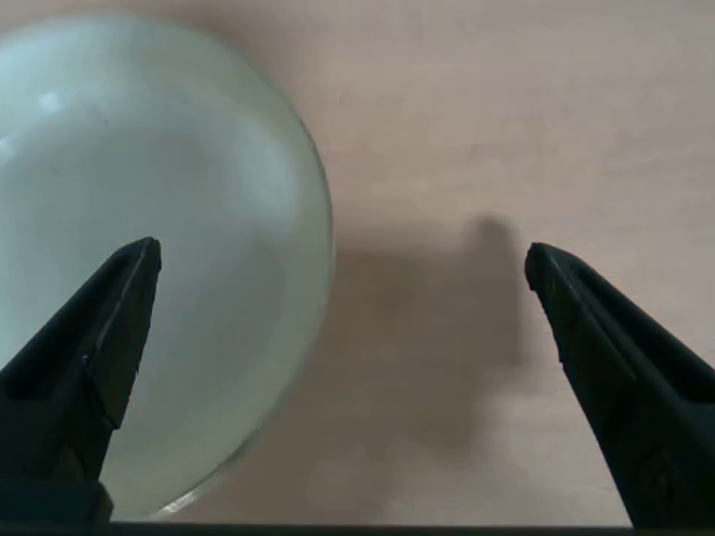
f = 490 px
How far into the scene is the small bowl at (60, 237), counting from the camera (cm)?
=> 16.1 centimetres
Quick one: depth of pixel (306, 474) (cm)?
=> 13.7 centimetres
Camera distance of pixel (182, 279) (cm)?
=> 15.6 centimetres
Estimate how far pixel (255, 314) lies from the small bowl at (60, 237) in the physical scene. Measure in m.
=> 0.077 metres
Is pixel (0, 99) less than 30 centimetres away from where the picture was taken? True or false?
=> true
